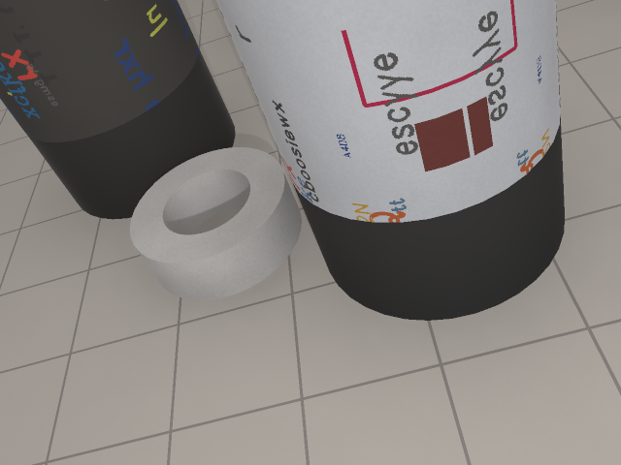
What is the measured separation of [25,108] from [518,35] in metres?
0.17

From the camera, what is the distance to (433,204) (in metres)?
0.15

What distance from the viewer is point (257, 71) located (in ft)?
0.48

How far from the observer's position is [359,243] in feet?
0.56

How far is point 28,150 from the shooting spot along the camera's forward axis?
329 millimetres

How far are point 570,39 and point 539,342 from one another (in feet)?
0.47

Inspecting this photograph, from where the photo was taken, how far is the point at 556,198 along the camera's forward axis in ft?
0.58

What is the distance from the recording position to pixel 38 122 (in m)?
0.23

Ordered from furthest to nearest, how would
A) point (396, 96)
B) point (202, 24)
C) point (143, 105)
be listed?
point (202, 24) → point (143, 105) → point (396, 96)

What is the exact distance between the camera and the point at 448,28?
0.410 ft

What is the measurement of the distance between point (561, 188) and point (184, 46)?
0.14 metres

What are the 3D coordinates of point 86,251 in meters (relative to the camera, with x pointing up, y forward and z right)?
(-0.007, 0.256, -0.087)

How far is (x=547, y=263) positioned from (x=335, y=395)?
7.0 cm

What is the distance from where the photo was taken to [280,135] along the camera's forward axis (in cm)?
16.1

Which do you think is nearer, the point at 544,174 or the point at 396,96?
the point at 396,96

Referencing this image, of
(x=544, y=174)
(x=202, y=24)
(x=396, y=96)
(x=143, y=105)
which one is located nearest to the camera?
(x=396, y=96)

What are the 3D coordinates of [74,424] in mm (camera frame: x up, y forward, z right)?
(-58, 197, -71)

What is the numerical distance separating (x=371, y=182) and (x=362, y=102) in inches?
0.89

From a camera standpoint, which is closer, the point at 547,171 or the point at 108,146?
the point at 547,171

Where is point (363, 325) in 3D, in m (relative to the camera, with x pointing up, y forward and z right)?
(-0.027, 0.192, 0.015)

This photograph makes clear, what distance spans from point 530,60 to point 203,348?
0.410 ft

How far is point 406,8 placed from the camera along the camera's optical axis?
0.396ft

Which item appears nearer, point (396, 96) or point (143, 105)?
point (396, 96)
